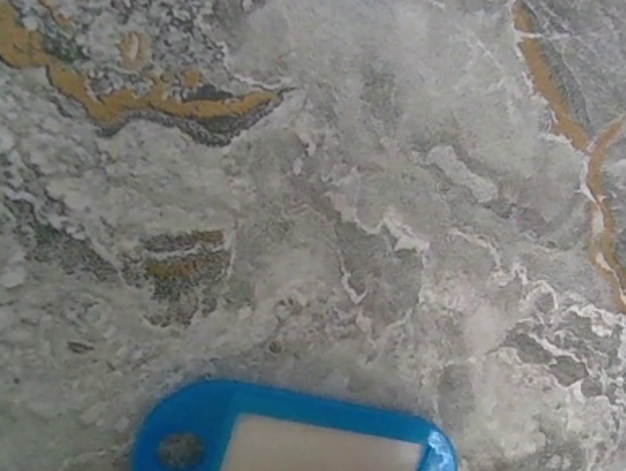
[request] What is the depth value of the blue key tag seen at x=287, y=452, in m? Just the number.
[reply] 0.09
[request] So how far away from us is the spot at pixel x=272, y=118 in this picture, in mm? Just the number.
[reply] 90
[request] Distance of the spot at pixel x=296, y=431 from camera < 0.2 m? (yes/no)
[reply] yes
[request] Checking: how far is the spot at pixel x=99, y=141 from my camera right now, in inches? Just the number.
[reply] 3
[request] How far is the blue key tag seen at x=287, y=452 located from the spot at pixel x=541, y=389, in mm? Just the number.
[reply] 45
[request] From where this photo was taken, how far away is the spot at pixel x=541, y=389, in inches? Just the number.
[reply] 4
